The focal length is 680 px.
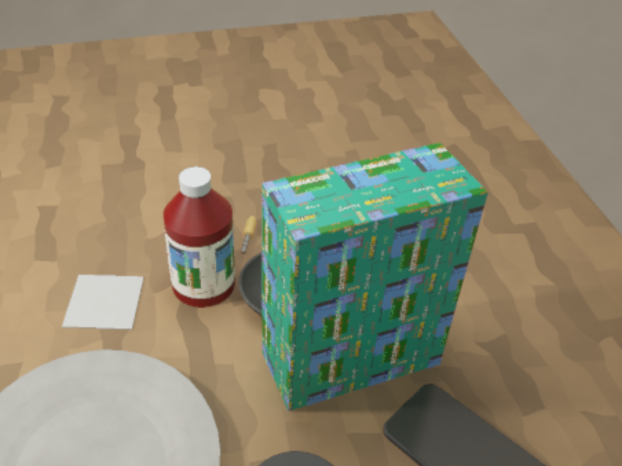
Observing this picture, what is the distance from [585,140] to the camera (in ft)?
8.309

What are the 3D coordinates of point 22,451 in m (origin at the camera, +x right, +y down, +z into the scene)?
(-0.254, 0.193, 0.587)

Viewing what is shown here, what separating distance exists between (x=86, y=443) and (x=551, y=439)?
0.411 metres

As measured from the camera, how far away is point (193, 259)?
26.51 inches

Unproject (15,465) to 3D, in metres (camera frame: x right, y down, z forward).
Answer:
(-0.256, 0.202, 0.577)

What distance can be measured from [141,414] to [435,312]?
282 mm

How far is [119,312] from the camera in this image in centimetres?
70.9

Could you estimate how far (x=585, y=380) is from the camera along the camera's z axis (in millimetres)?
688

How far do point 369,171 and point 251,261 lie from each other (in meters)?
0.234

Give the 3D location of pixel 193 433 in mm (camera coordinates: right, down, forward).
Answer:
(-104, 177, 602)

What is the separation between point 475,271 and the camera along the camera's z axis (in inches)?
30.91

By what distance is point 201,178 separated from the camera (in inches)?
25.41

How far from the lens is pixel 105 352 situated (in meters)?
0.652

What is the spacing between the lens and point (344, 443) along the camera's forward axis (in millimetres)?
621

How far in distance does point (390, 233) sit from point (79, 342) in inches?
13.82

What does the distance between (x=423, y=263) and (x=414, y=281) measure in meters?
0.020

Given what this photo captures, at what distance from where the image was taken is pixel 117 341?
68.5 cm
